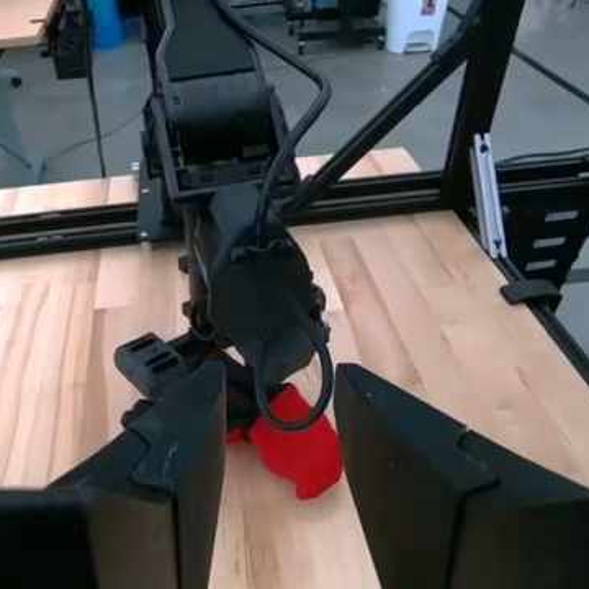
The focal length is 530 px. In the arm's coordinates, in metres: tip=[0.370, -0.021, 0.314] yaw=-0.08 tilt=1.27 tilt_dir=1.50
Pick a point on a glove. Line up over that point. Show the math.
Glove: pixel (300, 457)
Where the gripper would land: below the image
Error right in the image ≈ 0.024 m
Error up in the image ≈ 0.177 m
Image right, in the arm's axes = (cos(yaw), sin(yaw)) = (cos(-0.08), sin(-0.08)) = (0.997, -0.080)
Image up, in the arm's axes = (-sin(yaw), cos(yaw)) = (0.080, 0.997)
Move = error right * image right + error up * image up = 0.024 * (0.997, -0.080) + 0.177 * (0.080, 0.997) = (0.038, 0.175) m
New position = tip + move = (0.370, -0.021) + (0.038, 0.175) = (0.408, 0.154) m
Distance to move = sqrt(0.038^2 + 0.175^2) = 0.179 m
Lined up to begin with (within 0.02 m)? 0.179 >= 0.02, so no
